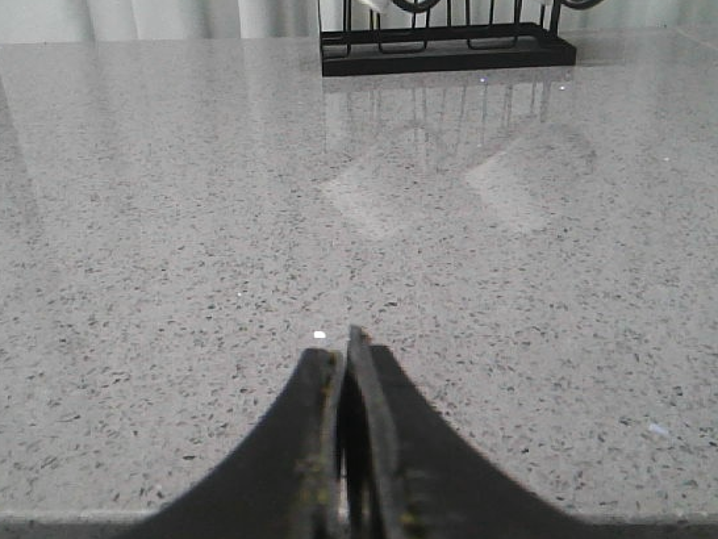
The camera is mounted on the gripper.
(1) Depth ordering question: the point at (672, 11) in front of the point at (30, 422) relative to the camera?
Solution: No.
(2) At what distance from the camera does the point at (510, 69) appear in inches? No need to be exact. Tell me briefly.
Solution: Looks like 23 inches.
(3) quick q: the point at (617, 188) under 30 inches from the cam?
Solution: Yes.
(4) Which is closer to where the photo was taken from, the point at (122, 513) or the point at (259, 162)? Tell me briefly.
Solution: That would be the point at (122, 513).
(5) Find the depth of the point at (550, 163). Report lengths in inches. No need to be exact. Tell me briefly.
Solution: About 15 inches.
